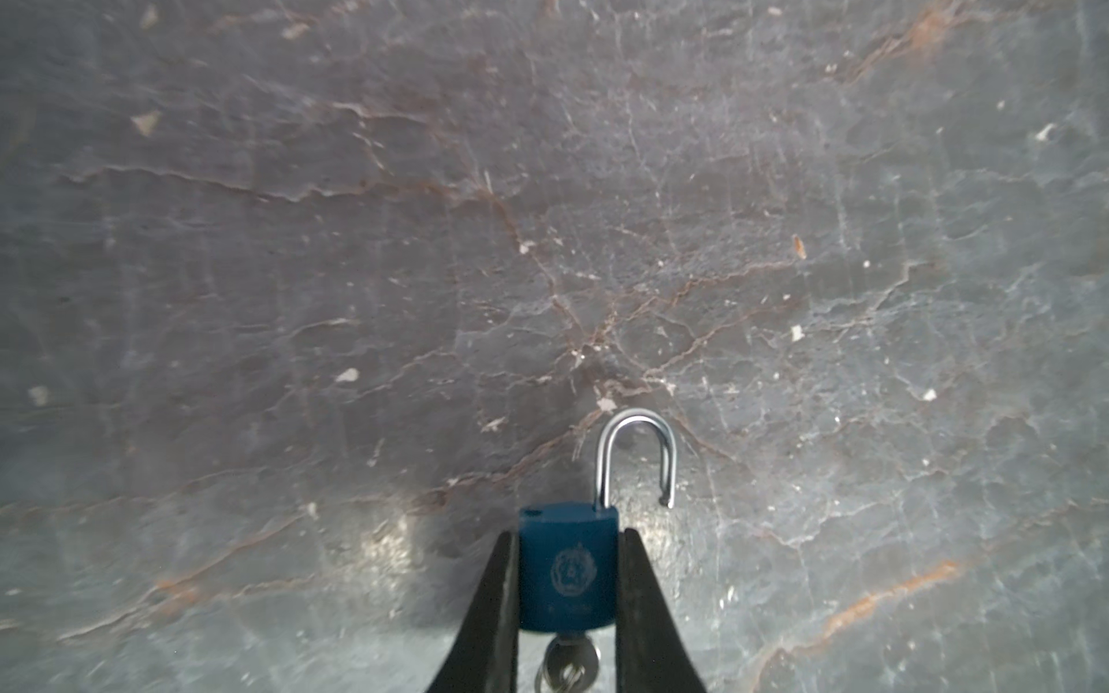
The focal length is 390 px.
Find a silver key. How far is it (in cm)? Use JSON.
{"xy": [567, 663], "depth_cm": 8.8}
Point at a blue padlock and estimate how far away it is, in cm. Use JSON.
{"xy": [567, 576], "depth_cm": 9.0}
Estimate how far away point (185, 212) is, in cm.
9.8
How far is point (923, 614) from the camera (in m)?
0.130
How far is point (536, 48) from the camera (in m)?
0.109
